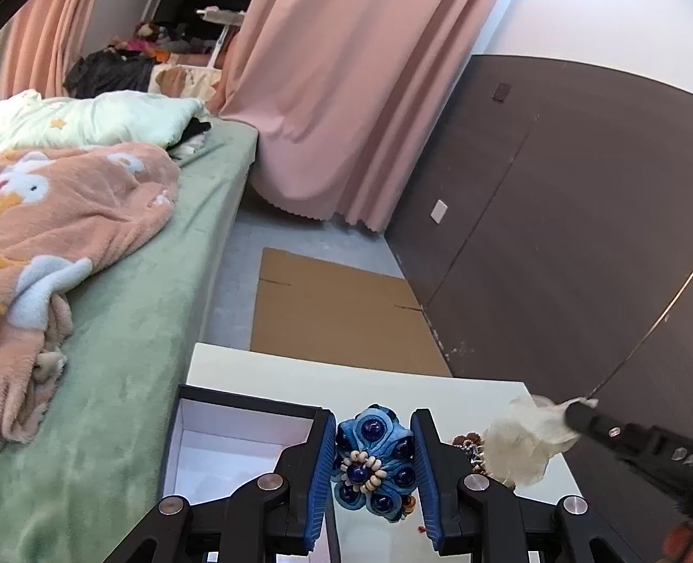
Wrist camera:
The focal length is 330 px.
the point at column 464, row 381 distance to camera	38.8 centimeters
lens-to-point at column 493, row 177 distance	109.5 centimeters
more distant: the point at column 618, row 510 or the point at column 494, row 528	the point at column 618, row 510
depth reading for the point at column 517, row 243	93.2 centimeters
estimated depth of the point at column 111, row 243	33.6 centimeters
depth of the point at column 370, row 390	32.9 centimeters
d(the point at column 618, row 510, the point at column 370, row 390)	65.7 centimeters
